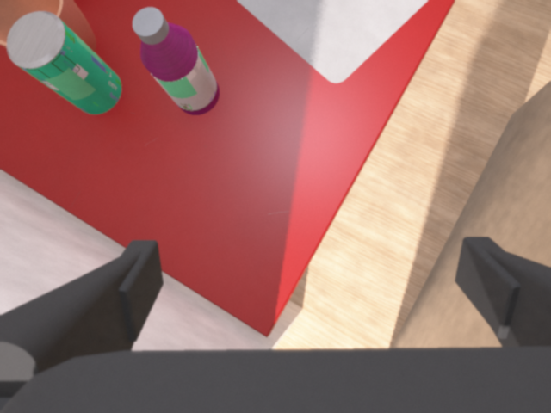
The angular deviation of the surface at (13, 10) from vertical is 4°.
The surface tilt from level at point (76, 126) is 0°.
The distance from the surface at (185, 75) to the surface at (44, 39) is 14.6 cm.
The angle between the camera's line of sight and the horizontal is 77°.
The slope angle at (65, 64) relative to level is 90°.
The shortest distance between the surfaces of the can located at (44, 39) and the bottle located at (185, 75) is 7.4 cm.
